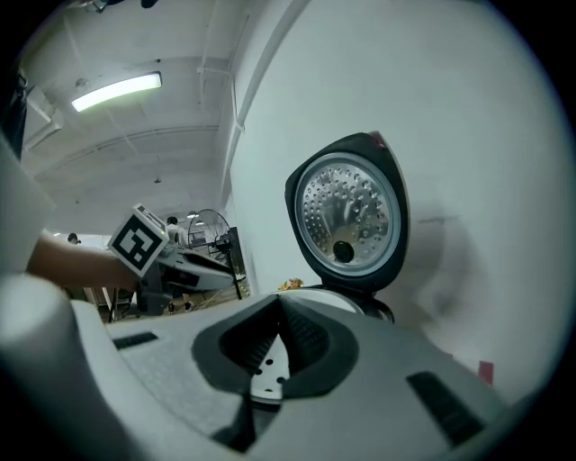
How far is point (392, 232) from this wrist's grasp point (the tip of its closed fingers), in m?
0.18

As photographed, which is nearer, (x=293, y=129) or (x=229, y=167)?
(x=293, y=129)

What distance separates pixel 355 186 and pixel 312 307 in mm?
193

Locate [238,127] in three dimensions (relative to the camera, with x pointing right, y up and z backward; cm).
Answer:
(-42.3, 101.0, -111.6)

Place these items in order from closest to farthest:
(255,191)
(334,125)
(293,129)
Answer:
(334,125)
(293,129)
(255,191)

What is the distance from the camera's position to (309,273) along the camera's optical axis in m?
0.60

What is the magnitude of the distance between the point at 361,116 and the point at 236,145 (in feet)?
5.02

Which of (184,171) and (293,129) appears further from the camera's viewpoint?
(184,171)

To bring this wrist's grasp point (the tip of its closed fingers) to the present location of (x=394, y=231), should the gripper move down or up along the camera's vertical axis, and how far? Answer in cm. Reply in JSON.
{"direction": "up", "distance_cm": 5.1}

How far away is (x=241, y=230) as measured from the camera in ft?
6.12

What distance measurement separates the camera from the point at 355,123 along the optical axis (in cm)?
28.2

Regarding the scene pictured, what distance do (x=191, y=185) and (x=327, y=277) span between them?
5.17m

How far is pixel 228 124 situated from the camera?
1.62 meters

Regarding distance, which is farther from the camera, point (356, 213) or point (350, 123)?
point (350, 123)

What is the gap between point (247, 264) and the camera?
73.36 inches

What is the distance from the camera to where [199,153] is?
117.28 inches

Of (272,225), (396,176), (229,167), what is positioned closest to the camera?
(396,176)

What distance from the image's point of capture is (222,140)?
212.4 centimetres

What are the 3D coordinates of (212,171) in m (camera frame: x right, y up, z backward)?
(-2.231, 1.921, -3.972)

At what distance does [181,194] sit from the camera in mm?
4280

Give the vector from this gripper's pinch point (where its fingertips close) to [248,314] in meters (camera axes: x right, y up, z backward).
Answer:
(-0.013, 0.002, 0.033)

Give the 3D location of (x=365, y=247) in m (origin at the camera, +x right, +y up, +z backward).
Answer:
(0.145, -0.029, -0.210)

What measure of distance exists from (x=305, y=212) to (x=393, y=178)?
0.655ft

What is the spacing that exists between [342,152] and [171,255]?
29.9cm

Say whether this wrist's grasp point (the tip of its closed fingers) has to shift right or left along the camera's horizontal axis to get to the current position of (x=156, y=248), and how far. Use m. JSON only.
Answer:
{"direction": "left", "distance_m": 0.146}

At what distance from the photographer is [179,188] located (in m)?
3.95

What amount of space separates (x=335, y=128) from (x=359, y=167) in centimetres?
27.4
